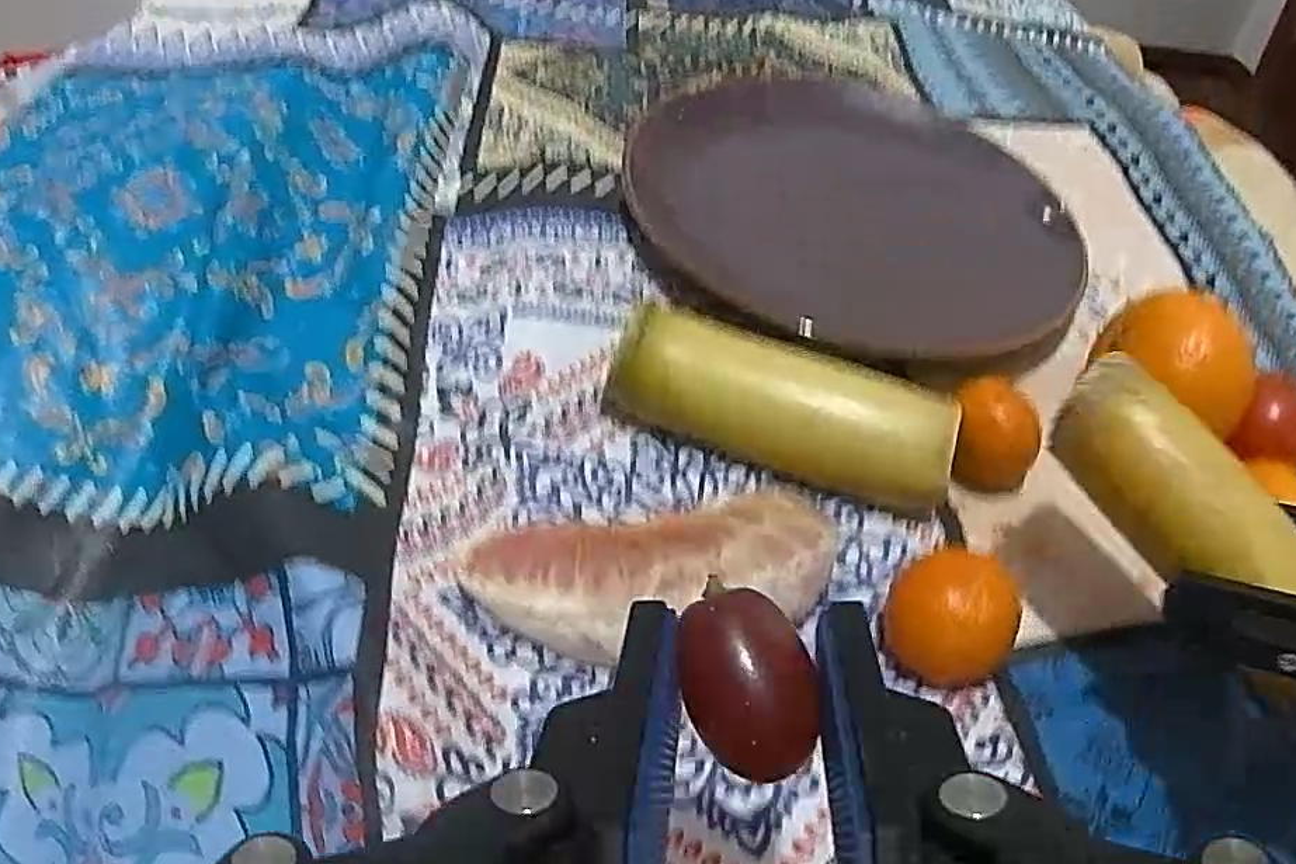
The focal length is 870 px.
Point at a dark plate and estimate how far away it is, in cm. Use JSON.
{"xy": [848, 217], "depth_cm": 35.5}
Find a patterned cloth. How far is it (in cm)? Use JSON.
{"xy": [271, 292], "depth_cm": 27.6}
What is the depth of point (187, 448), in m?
0.227
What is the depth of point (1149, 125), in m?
0.464
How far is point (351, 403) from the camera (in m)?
0.259
